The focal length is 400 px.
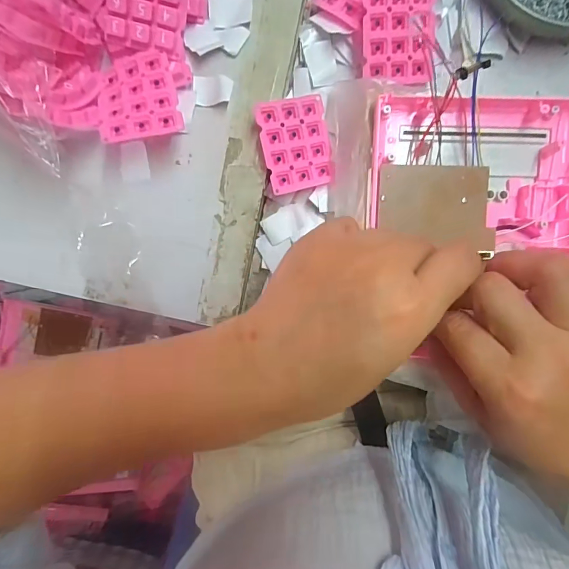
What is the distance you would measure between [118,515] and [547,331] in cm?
82.2

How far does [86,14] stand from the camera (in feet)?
0.858

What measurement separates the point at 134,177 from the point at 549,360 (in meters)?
0.272

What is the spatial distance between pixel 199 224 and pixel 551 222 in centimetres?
23.3

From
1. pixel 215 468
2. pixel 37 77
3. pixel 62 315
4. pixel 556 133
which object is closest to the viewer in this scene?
pixel 37 77

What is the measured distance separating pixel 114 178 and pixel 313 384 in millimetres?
207

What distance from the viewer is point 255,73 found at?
271 millimetres

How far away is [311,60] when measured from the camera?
0.898ft

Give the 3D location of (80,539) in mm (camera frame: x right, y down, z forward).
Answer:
(-371, 463, 717)

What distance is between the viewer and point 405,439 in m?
0.277

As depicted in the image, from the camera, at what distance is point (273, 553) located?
20.1 centimetres

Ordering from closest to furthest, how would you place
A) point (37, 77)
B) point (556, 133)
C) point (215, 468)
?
1. point (37, 77)
2. point (556, 133)
3. point (215, 468)

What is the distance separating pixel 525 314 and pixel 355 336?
0.086 m

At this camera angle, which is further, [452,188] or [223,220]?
[223,220]

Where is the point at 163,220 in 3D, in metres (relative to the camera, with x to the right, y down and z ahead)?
(-0.086, -0.046, 0.282)

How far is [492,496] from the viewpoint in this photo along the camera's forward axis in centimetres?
21.7

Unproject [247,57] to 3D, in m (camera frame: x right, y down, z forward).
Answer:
(-0.026, -0.156, 0.270)

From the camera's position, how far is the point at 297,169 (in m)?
0.273

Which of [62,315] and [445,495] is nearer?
[445,495]

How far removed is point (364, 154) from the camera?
0.823 feet

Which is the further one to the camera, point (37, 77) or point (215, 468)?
point (215, 468)

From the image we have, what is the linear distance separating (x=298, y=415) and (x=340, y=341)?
0.043 m

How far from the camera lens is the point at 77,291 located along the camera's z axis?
286 millimetres
